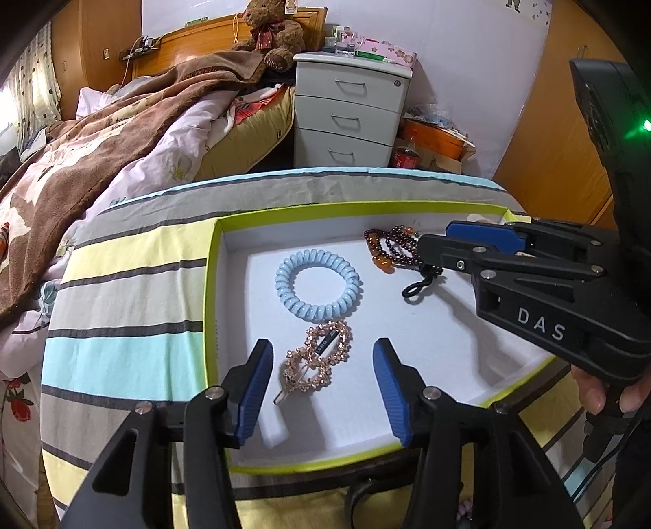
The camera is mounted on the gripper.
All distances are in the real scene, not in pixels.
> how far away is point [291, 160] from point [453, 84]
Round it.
89 centimetres.
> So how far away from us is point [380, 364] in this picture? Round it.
10 centimetres.
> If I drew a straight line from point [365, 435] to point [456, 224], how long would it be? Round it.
14 centimetres.
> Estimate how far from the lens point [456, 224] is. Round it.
15 centimetres.
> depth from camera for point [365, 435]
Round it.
12 centimetres.
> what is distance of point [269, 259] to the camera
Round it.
17 centimetres.
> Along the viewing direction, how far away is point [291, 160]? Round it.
101 centimetres.
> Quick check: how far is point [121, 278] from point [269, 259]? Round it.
13 centimetres.
